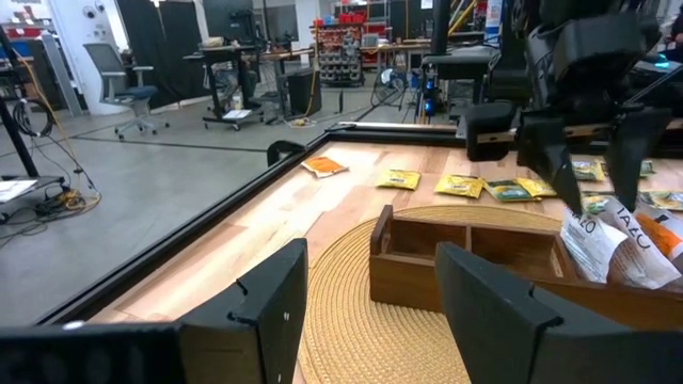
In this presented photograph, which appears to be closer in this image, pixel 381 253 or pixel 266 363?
pixel 266 363

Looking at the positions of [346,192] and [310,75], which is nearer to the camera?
[346,192]

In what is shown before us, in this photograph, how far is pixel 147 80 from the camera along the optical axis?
166.19 inches

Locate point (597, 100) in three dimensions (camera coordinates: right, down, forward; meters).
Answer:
(0.199, -0.074, 0.269)

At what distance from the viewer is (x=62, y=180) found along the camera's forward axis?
2.532m

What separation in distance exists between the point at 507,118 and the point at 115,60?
14.899 feet

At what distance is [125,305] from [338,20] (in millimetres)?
4808

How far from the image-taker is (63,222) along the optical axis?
2205 mm

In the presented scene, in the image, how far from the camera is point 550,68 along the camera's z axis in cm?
28.1

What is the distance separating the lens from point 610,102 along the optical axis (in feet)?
0.885

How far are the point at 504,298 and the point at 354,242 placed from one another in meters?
0.334

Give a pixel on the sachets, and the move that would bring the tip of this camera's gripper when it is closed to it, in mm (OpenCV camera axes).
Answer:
[610, 233], offset (193, 10, 151)

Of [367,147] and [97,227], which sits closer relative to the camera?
[367,147]

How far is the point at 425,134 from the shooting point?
730 mm

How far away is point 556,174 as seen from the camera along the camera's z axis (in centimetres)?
26.5

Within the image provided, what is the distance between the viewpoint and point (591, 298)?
25.2cm

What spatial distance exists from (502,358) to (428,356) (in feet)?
0.678

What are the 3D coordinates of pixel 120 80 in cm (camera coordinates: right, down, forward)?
(-248.0, -126.3, 378.1)
